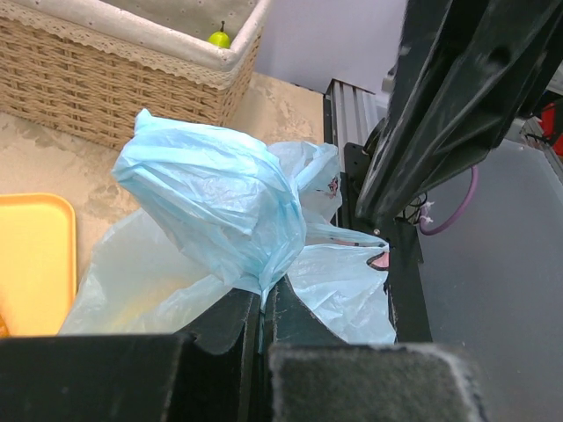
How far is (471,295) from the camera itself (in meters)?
0.48

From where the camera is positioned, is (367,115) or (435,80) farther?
(367,115)

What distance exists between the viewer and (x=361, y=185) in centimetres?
51.5

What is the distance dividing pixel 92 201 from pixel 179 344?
41.3cm

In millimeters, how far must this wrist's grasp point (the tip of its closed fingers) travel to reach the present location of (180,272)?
144

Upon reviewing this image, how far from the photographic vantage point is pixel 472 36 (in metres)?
0.13

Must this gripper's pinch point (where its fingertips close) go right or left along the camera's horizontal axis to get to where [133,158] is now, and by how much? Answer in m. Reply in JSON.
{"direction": "left", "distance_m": 0.033}

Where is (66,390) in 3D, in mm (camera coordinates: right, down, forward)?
(-20, 16, 31)

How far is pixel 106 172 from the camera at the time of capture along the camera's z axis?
417mm

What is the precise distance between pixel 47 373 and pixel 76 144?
47.6cm

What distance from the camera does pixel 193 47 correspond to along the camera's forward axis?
0.32 meters

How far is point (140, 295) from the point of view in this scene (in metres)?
0.27

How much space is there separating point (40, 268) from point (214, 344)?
0.34 meters

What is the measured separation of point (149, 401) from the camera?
3.0 centimetres

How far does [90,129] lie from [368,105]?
20.09 inches

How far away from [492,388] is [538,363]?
0.319 ft

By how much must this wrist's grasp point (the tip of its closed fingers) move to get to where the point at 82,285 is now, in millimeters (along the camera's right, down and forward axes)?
(-157, 33, 125)

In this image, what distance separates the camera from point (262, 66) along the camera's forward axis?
69.3 centimetres

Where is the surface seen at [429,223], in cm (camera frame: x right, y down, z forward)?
(22.3, 1.6, 53.4)

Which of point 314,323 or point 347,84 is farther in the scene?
point 347,84

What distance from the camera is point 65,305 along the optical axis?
316 mm

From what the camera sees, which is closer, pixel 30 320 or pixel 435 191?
pixel 30 320

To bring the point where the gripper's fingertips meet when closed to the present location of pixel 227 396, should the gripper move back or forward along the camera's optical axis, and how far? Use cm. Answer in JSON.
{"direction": "back", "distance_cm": 9.5}

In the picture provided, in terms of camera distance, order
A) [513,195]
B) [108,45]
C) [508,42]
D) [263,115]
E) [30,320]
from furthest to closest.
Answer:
[513,195] > [263,115] > [108,45] > [30,320] > [508,42]

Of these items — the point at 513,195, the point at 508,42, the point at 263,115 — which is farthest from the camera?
the point at 513,195

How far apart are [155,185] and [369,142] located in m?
0.43

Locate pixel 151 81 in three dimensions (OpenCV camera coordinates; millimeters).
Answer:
(-142, -139, 358)
